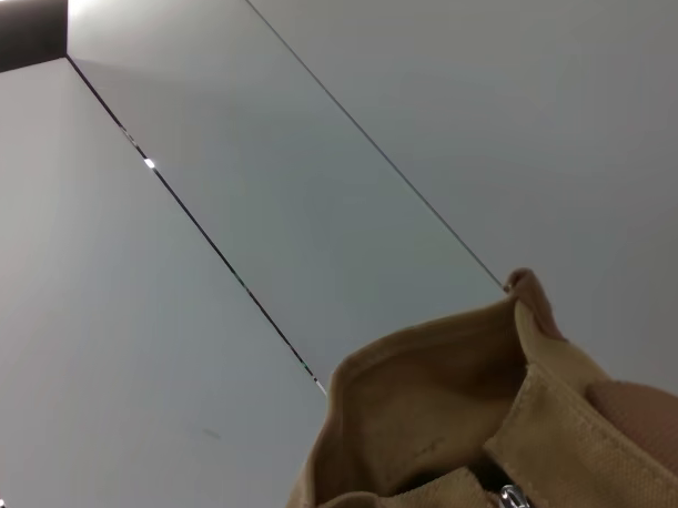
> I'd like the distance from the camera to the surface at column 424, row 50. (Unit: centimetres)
about 62.1 cm
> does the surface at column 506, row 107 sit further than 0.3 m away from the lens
yes
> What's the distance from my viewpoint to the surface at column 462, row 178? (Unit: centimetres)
about 64.2 cm
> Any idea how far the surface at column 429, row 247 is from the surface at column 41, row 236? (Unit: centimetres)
about 54.5 cm
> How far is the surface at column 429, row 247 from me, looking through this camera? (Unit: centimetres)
about 70.1 cm
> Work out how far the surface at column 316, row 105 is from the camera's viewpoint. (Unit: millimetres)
about 746 mm
